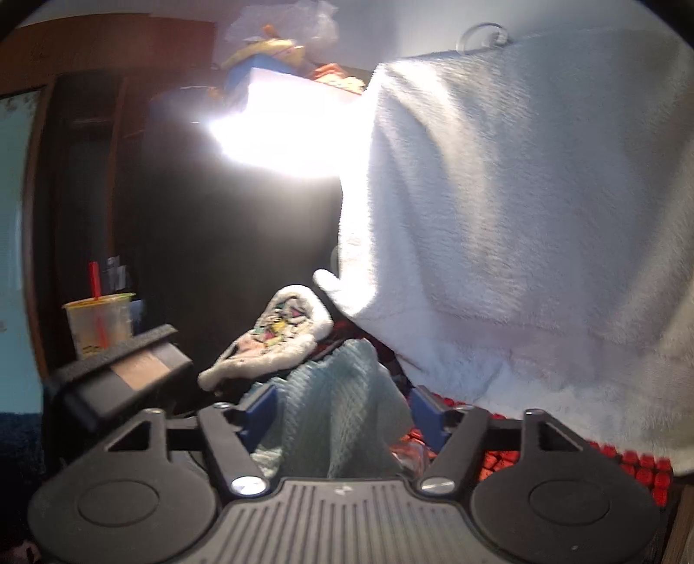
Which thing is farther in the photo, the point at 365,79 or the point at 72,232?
the point at 72,232

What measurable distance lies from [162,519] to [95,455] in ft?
0.098

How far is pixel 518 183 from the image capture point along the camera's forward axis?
0.241 meters

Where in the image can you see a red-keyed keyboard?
[642,468]

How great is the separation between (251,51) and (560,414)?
687 millimetres

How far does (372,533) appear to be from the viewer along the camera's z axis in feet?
0.146

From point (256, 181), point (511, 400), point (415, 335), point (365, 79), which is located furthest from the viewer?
point (365, 79)

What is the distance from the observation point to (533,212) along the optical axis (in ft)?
0.790

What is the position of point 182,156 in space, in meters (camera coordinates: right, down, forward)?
(-0.220, -0.217, 0.362)

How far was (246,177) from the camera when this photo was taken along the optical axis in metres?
0.421

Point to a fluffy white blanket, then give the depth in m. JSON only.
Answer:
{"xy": [521, 217], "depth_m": 0.250}

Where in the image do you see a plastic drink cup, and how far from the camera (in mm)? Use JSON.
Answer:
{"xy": [102, 323], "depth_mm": 269}

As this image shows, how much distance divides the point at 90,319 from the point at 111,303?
1.17 inches

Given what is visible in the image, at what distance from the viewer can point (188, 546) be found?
0.037 metres

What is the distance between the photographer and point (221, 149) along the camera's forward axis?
0.389 metres

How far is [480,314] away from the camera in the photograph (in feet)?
1.039

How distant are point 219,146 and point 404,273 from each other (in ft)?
1.018

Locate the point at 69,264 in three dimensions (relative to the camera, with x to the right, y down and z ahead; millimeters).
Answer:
(-1602, -298, 1359)

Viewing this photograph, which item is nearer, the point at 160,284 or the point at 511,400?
the point at 511,400

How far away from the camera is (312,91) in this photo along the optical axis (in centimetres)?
44.8
